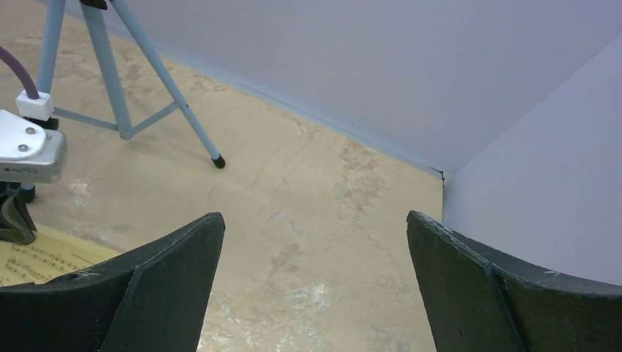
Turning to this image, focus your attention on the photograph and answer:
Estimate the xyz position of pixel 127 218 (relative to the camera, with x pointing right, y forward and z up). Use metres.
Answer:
(-0.291, 0.485, -0.059)

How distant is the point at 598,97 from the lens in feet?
1.53

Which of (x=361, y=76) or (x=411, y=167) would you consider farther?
(x=411, y=167)

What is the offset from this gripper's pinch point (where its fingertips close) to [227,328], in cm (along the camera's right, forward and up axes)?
(-12.5, 29.9, -18.4)

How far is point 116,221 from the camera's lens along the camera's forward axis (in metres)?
0.48

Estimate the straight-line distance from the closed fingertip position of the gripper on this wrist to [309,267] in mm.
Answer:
403

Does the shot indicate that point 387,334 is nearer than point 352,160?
Yes

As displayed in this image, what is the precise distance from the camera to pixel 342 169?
668 millimetres

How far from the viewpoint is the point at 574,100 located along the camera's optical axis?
0.51 meters

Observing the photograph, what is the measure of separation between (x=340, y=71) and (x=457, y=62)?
0.721ft

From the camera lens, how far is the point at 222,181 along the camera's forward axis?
56.8 cm

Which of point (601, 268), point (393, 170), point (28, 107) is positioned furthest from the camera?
point (393, 170)

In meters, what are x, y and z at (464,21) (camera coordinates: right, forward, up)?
(0.244, 0.521, 0.262)

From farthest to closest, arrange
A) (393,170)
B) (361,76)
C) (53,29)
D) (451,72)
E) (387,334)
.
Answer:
(393,170)
(361,76)
(451,72)
(387,334)
(53,29)

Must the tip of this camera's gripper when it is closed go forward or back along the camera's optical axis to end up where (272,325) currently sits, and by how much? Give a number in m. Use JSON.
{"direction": "forward", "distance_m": 0.319}

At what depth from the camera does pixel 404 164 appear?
2.409 ft

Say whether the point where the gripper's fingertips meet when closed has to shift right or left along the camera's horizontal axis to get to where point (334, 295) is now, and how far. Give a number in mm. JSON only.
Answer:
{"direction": "right", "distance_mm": 31}

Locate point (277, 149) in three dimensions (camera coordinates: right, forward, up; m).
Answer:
(-0.079, 0.646, 0.063)

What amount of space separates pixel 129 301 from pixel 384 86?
64.1 centimetres

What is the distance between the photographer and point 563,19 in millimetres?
482

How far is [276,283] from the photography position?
0.50m

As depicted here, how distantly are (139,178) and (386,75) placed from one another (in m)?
0.49

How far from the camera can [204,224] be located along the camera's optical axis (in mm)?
123

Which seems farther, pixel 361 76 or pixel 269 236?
pixel 361 76

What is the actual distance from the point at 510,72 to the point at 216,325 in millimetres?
637

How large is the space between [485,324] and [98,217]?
1.771 feet

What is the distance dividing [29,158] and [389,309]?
0.51 meters
